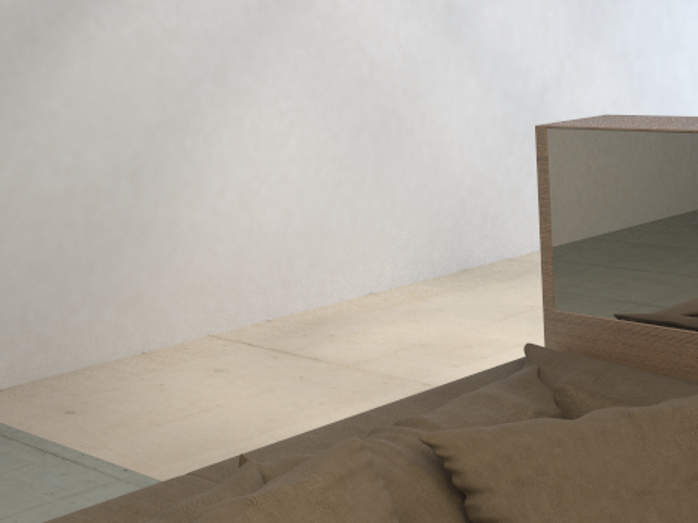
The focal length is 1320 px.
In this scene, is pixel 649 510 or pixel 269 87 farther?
pixel 269 87

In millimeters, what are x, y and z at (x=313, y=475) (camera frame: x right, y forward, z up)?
(-42, 1543, -239)

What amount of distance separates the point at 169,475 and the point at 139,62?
1.77 meters

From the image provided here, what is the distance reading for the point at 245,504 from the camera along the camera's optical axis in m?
1.49

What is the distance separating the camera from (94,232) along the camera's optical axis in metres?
4.76

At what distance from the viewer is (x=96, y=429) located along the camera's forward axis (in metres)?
4.08

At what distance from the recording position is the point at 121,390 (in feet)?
14.7

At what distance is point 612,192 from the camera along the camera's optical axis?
2.25m

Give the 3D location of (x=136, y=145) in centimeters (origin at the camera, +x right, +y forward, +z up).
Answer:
(-79, 486, 42)

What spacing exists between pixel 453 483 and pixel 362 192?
4.09 meters

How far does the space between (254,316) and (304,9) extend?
1.27 m

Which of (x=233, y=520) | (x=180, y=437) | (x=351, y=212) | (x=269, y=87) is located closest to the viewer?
(x=233, y=520)

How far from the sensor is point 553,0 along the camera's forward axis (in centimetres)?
667

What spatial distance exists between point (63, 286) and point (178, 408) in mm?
732

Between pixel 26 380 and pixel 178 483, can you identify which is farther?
pixel 26 380

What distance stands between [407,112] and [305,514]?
4.55 metres

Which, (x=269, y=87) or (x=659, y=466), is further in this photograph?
(x=269, y=87)

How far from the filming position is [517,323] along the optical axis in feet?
17.2

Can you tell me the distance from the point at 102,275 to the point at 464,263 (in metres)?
2.09

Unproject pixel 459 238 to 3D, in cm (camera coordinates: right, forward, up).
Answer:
(51, 629, 11)

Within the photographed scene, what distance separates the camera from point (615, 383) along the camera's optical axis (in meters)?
2.03

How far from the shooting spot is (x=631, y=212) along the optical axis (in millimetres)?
2228

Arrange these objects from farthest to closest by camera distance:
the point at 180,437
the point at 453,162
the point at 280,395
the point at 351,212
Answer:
the point at 453,162 → the point at 351,212 → the point at 280,395 → the point at 180,437
